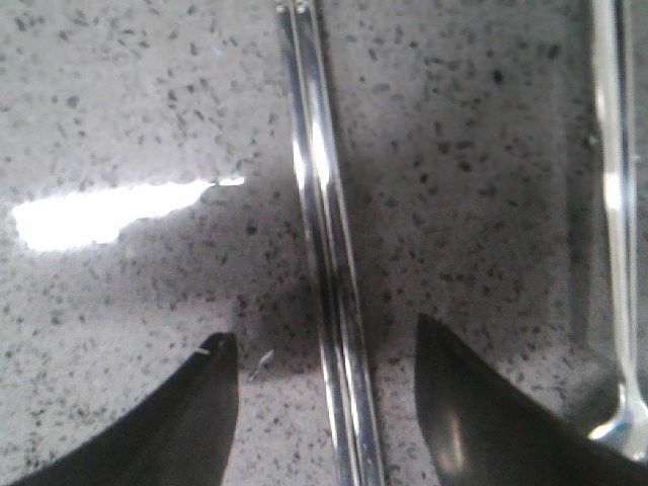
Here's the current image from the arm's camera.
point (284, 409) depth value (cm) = 14
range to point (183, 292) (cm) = 13
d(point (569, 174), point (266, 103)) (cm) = 7
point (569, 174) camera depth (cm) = 12
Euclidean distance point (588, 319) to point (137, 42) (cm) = 13
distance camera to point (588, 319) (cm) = 13
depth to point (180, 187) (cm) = 12
